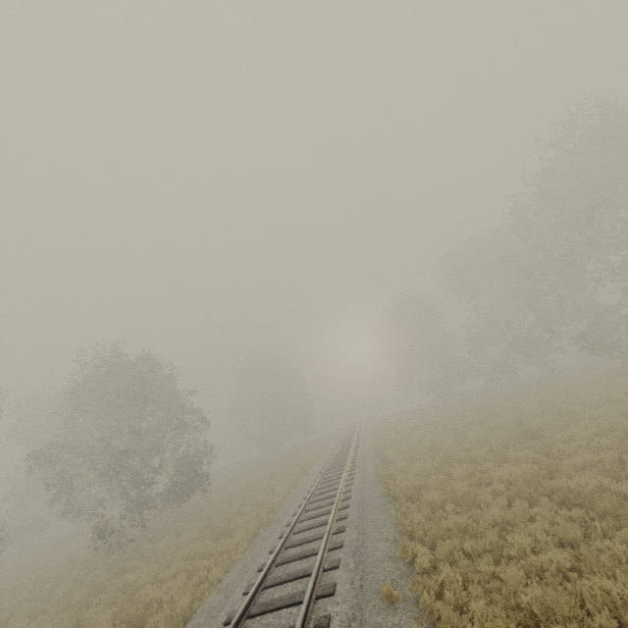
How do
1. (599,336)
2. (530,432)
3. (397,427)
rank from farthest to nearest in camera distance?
(397,427) > (599,336) > (530,432)

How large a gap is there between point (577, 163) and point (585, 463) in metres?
22.3

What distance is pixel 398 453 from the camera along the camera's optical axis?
19781 millimetres

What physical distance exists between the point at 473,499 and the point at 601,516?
3986 millimetres

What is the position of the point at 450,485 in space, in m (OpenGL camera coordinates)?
(4.83, -6.05, -11.09)

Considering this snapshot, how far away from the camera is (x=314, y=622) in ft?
18.9

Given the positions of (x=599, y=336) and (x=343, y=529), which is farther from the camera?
(x=599, y=336)

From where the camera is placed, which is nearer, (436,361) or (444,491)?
(444,491)

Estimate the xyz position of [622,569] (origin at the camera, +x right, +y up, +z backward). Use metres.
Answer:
(5.16, -4.27, -5.25)

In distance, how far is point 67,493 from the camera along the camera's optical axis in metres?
19.1

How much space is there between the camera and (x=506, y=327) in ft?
108

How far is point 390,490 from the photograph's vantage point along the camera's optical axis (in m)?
12.6

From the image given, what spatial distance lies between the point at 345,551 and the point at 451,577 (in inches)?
110

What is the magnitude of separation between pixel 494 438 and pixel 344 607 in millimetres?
13611

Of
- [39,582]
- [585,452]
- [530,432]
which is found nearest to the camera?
[585,452]

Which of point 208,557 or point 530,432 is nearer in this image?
point 208,557

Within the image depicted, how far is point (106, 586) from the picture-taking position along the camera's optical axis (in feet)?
40.9

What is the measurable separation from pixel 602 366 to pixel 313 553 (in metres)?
31.8

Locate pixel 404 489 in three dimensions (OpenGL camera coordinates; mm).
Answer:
(3435, -6628, -11883)

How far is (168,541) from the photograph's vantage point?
16281mm
